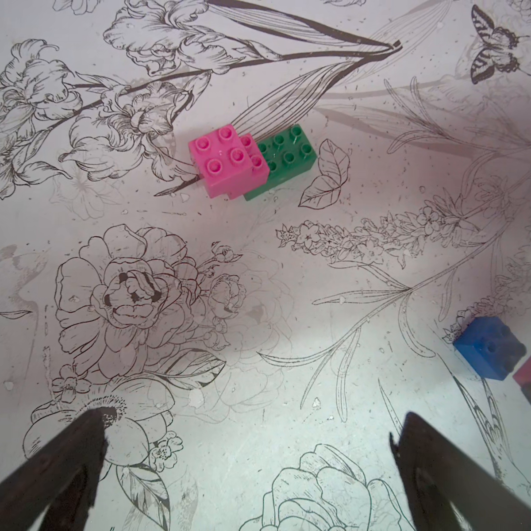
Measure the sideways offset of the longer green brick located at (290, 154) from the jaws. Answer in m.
It's 0.029 m right.
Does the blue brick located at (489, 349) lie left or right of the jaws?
I'm going with right.
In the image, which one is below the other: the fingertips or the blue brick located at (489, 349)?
The fingertips appear below the blue brick located at (489, 349) in the image.
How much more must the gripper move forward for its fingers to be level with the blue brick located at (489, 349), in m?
0.104 m ahead.
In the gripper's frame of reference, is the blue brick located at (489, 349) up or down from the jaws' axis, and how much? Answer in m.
Move 0.065 m down.
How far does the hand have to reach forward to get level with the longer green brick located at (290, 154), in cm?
About 18.0 cm along the axis.
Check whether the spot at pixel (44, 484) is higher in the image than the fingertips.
No.
